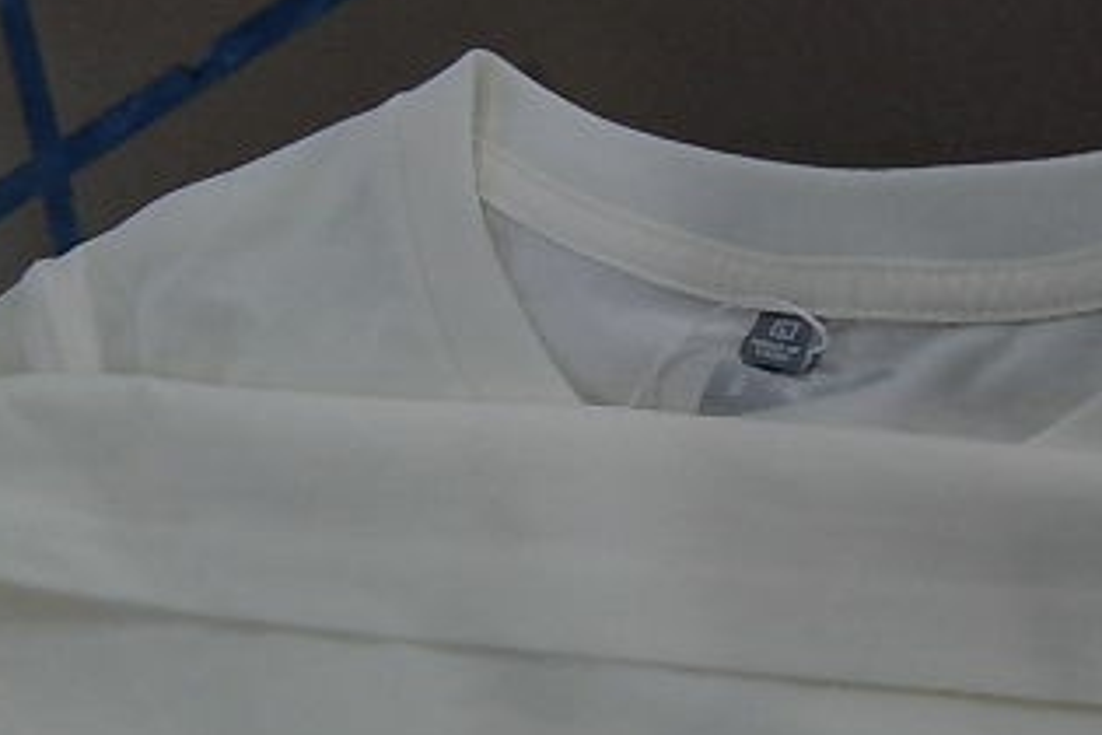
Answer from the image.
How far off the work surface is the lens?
Roughly 11.2 inches.

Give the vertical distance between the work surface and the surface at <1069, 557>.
Roughly 2.0 inches.

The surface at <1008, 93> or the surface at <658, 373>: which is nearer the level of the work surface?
The surface at <1008, 93>.

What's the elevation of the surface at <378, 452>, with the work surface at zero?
Roughly 2.3 inches.

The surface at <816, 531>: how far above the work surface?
Roughly 2.1 inches.

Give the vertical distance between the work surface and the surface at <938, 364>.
Roughly 1.6 inches.

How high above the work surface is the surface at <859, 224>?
Roughly 1.9 inches.

